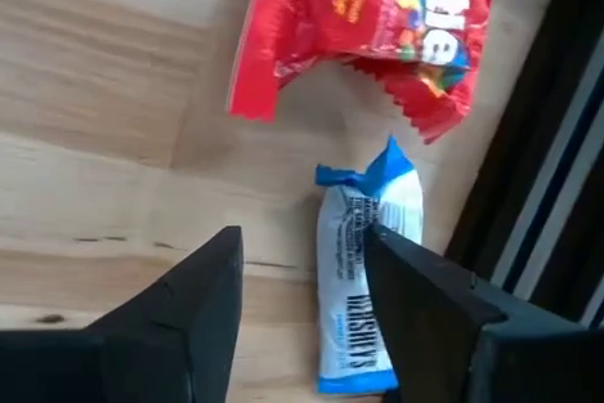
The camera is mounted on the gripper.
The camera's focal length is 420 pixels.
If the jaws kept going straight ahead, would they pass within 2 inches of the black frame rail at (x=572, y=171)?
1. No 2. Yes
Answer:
1. No
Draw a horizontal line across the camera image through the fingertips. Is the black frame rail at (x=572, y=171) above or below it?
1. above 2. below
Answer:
1. above
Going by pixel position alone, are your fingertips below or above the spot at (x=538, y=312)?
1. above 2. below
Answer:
1. above
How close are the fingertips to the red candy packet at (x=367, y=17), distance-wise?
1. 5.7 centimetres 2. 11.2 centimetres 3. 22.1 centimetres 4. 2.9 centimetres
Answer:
1. 5.7 centimetres
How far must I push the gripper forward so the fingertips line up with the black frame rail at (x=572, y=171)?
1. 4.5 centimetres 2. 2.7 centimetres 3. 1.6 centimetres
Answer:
2. 2.7 centimetres
